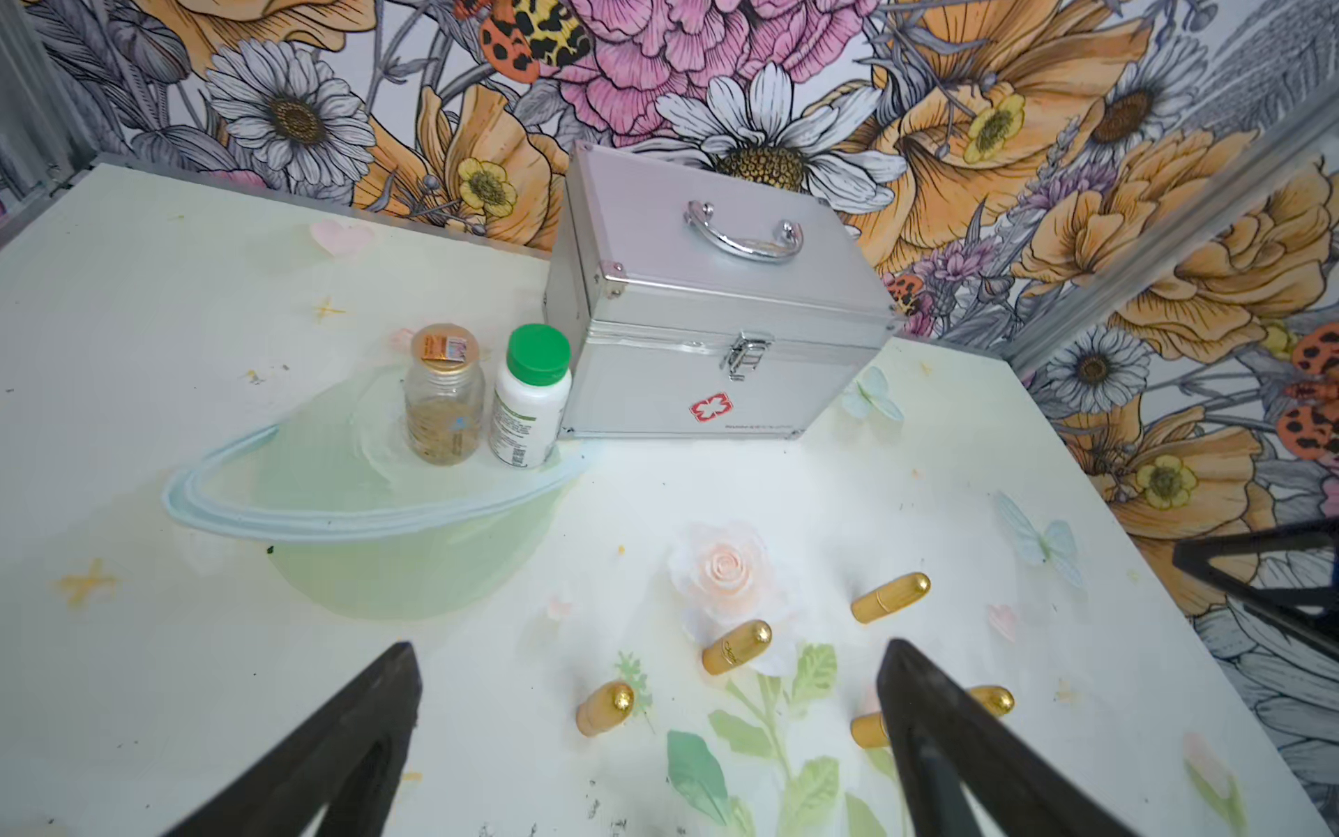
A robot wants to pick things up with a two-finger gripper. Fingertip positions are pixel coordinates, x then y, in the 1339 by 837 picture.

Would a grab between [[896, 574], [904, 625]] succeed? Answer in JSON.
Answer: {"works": true}

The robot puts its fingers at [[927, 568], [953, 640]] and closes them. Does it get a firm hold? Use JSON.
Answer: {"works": false, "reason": "misses"}

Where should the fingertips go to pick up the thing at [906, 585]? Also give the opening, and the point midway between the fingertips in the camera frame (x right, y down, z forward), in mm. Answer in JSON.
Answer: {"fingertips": [[877, 572], [909, 624]], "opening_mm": 39, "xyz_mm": [185, 141, 366]}

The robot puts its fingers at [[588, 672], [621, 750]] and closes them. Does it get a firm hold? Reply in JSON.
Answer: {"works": true}

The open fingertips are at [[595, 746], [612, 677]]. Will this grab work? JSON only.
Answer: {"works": true}

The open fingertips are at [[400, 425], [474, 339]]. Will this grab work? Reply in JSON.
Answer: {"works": true}

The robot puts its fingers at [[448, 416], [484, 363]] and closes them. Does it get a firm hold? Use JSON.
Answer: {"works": false, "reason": "blocked"}

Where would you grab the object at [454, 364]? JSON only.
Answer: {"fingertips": [[384, 365], [492, 354]]}

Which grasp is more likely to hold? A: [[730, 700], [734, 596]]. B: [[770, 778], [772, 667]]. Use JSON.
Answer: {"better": "A", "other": "misses"}

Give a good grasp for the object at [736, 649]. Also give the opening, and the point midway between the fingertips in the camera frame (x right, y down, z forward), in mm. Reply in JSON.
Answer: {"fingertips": [[722, 615], [755, 681]], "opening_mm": 40, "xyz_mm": [53, 146, 300]}

